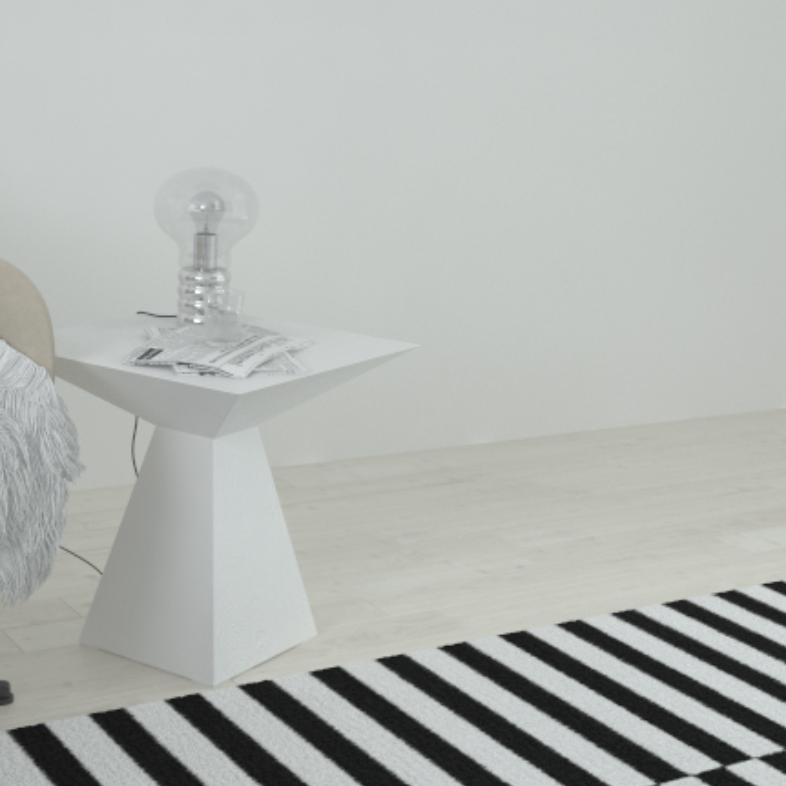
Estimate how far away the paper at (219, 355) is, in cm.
260.8
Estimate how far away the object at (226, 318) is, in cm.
259.8
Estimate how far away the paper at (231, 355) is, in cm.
260.8
